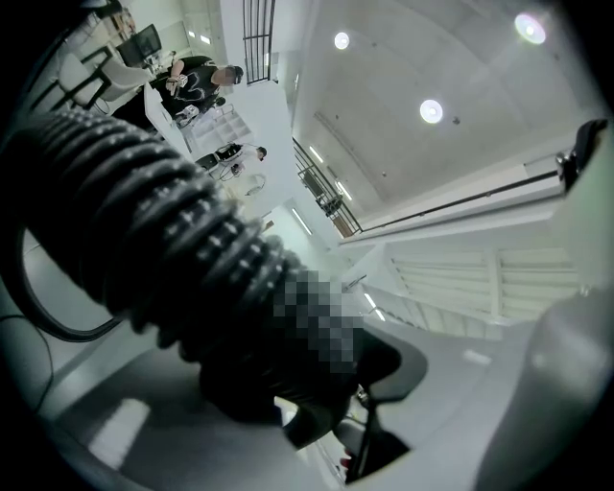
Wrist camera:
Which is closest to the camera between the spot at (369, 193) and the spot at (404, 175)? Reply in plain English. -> Looking at the spot at (369, 193) and the spot at (404, 175), what sits nearer the lens is the spot at (404, 175).
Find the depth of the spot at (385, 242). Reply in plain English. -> The spot at (385, 242) has a depth from the camera of 2.34 meters.
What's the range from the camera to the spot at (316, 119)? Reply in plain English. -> The spot at (316, 119) sits 6.03 meters from the camera.
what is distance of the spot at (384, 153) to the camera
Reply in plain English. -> The spot at (384, 153) sits 4.78 meters from the camera.
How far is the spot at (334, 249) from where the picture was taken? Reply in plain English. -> The z-distance from the camera to the spot at (334, 249) is 4.96 meters.
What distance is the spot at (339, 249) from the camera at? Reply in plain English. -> The spot at (339, 249) lies at roughly 4.50 meters from the camera.
